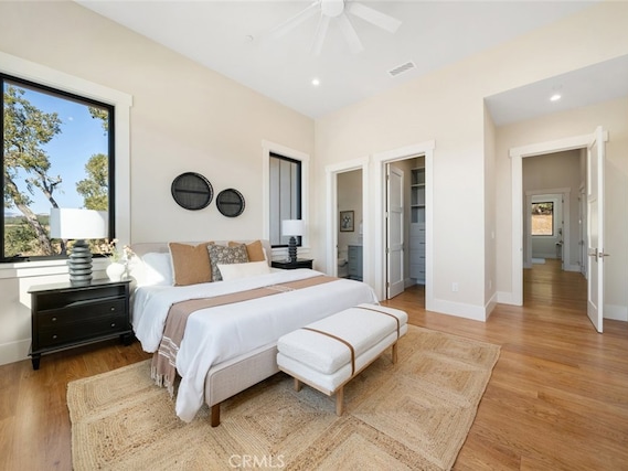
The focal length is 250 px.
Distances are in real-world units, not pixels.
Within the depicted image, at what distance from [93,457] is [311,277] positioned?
208 centimetres

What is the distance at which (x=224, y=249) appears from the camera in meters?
3.15

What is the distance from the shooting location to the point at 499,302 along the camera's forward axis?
397cm

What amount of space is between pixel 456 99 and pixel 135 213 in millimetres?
4256

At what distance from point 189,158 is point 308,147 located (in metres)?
2.28

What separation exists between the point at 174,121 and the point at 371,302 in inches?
129

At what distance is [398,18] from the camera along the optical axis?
2618mm

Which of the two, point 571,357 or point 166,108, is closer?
point 571,357

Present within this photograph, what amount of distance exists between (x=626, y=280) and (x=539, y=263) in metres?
6.45

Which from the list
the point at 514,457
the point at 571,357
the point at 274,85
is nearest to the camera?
the point at 514,457

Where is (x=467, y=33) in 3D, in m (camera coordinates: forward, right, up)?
(2.80, 1.73, 2.28)

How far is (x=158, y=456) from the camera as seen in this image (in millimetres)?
1328

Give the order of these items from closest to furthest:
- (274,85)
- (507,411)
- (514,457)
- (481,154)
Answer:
(514,457) < (507,411) < (481,154) < (274,85)

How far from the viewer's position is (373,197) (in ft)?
13.8

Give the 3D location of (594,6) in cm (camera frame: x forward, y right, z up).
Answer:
(238, 274, 225)

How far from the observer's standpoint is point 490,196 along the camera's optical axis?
3460 millimetres

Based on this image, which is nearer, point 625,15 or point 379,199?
point 625,15

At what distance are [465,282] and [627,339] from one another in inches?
60.1

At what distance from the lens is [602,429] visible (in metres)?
1.40

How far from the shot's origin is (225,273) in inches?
115

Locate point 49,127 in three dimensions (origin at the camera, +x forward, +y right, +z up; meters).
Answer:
(2.58, -2.59, 1.06)

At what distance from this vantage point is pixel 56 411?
5.53ft

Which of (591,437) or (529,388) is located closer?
(591,437)
